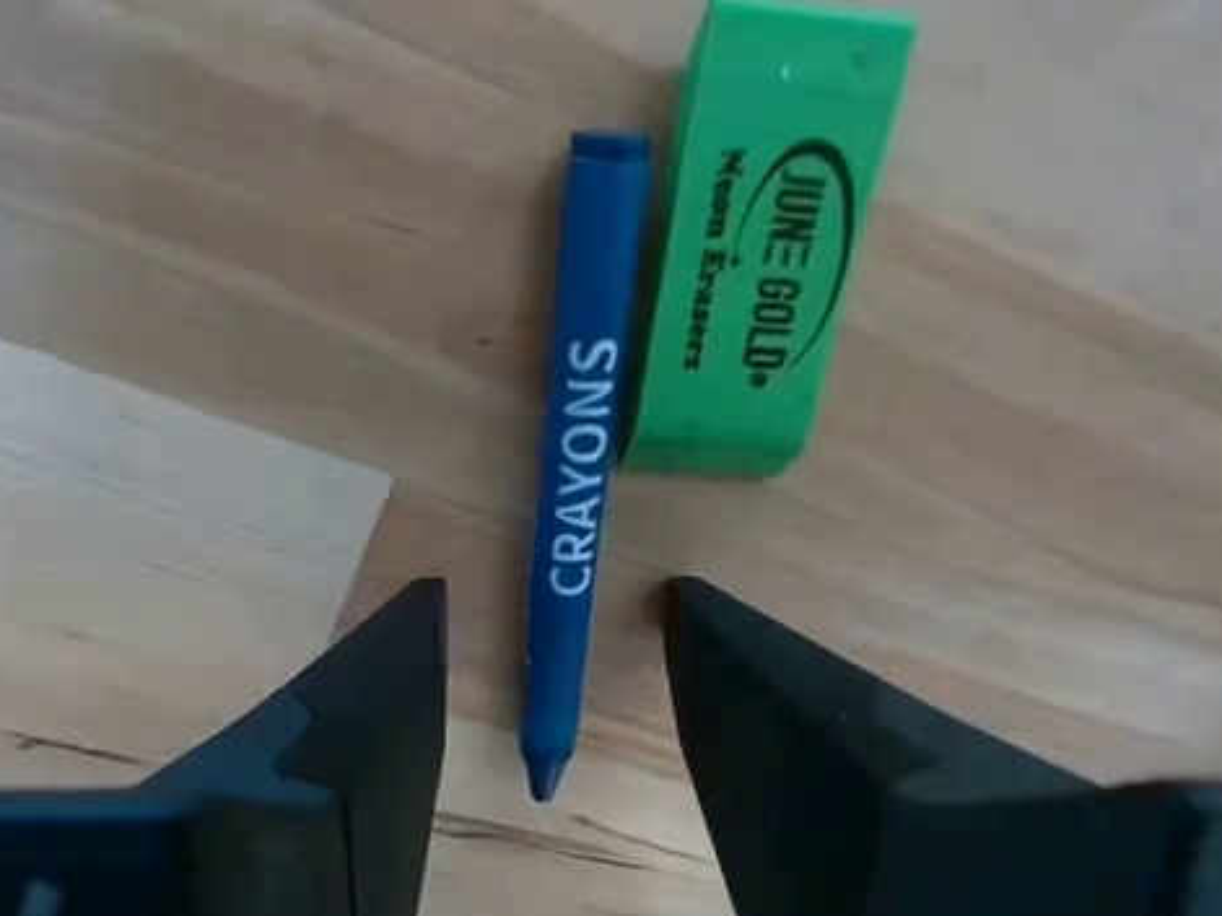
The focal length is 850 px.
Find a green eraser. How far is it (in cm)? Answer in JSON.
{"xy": [764, 237], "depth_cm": 8.3}
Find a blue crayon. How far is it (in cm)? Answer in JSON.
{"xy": [574, 452], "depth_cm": 9.3}
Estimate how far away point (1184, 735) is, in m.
0.124
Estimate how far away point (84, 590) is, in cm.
10.5
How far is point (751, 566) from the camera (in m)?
0.108
